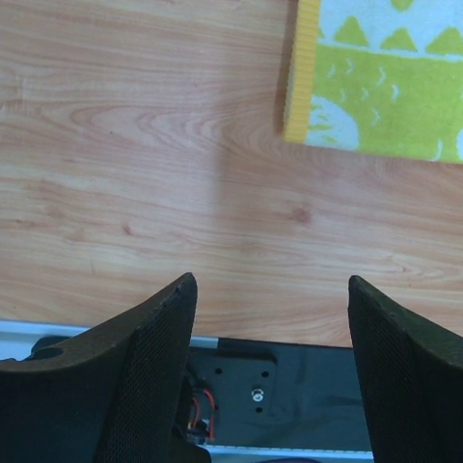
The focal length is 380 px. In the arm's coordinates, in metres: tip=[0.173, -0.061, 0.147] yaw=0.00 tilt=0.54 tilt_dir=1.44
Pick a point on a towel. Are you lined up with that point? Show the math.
Towel: pixel (445, 81)
Spot straight below the gripper: (258, 202)
Offset right in the picture ≈ 0.129 m
Offset up in the picture ≈ 0.086 m
Picture right, in the arm's axes = (cos(yaw), sin(yaw)) = (cos(0.00), sin(0.00)) = (1.000, 0.000)
Picture up, in the arm's axes = (-sin(yaw), cos(yaw)) = (0.000, 1.000)
Move = offset right × picture right + offset up × picture up = 0.129 × (1.000, 0.000) + 0.086 × (0.000, 1.000) = (0.129, 0.086) m
Target = tip + move = (0.173, -0.061) + (0.129, 0.086) = (0.302, 0.025) m
Length of the move = √(0.129² + 0.086²) = 0.155 m
Lined up (within 0.02 m)? 0.155 ≥ 0.02, so no
